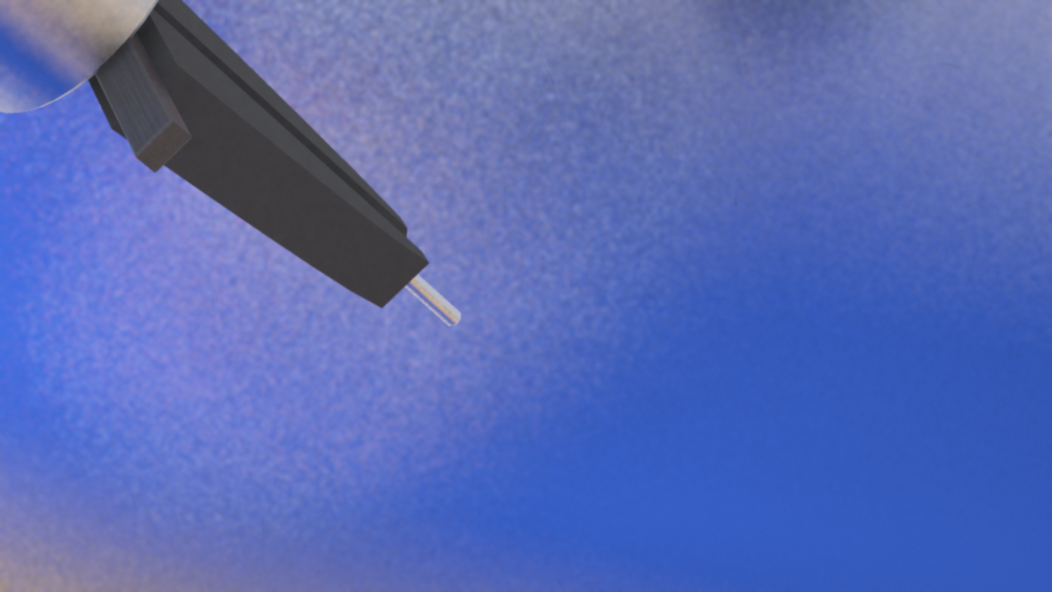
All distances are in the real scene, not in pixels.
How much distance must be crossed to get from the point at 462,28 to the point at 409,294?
0.269ft

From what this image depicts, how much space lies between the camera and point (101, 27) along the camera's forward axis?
0.532 m

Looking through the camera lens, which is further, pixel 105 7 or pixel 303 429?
pixel 303 429

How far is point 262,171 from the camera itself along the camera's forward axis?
559mm

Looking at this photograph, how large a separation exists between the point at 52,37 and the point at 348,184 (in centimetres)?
9.8

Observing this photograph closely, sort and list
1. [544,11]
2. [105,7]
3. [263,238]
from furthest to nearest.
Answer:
1. [263,238]
2. [544,11]
3. [105,7]

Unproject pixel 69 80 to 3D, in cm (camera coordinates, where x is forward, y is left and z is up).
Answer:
(53.6, 8.9, 4.2)

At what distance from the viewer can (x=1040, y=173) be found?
2.174 feet

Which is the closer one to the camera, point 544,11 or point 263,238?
point 544,11

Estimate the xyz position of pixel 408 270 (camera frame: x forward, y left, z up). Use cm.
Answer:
(60.5, 2.6, 0.6)

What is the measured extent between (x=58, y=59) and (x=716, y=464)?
266mm

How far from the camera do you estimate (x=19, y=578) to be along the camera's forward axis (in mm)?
889

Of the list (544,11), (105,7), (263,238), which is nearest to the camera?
(105,7)

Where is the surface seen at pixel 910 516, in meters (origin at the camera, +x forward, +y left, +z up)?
(0.714, -0.100, -0.057)

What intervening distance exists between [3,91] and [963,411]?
272 mm

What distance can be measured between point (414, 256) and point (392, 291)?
0.010 meters

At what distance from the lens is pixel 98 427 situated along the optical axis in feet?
2.782

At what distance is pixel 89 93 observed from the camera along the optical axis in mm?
803

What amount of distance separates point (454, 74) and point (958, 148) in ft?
0.468

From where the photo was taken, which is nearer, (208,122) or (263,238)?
(208,122)

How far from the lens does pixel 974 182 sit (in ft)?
2.205

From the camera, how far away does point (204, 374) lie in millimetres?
819

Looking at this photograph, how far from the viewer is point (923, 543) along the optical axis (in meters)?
0.715
